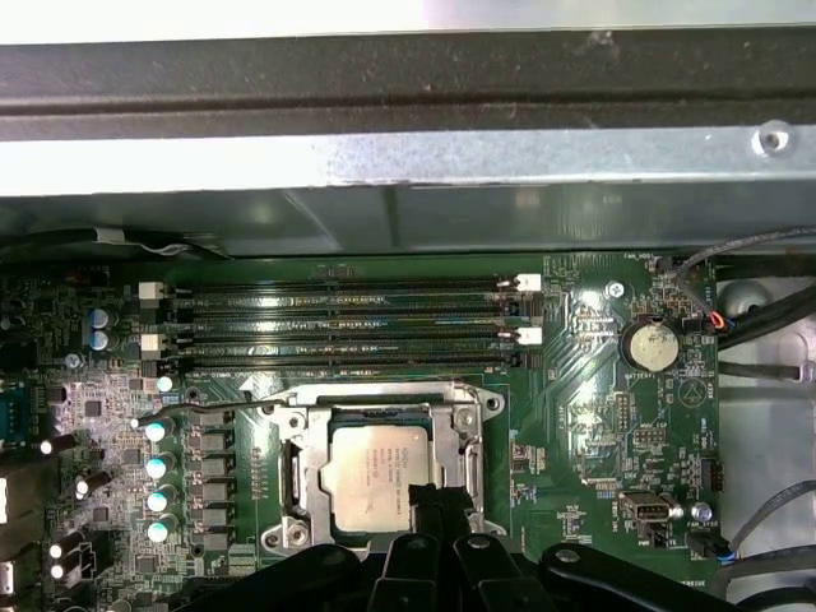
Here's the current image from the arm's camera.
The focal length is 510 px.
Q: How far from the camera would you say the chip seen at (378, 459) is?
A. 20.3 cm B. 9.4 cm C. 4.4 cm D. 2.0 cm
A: A.
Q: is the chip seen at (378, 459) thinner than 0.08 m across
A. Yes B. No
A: A.
